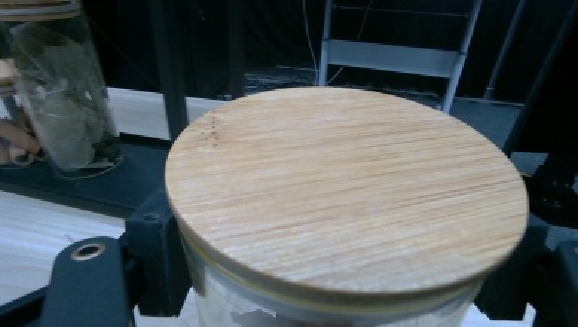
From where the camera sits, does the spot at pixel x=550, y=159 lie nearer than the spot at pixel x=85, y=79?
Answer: no
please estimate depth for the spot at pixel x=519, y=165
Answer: around 1.54 metres
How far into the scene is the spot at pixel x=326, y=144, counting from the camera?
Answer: around 0.08 metres
